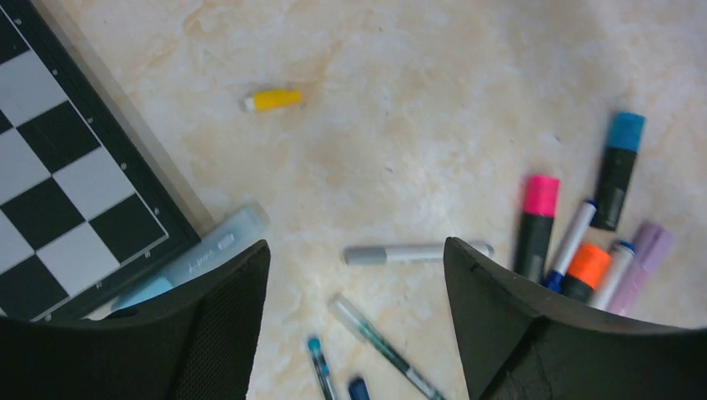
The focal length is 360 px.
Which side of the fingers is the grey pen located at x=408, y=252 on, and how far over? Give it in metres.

0.039 metres right

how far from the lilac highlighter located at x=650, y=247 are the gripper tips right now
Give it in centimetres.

Roughly 31.1 centimetres

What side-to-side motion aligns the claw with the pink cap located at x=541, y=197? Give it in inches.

5.9 inches right

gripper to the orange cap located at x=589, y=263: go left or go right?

Right

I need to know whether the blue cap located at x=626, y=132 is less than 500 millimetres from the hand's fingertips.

Yes

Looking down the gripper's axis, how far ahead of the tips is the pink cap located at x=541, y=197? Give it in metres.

Roughly 0.112 metres

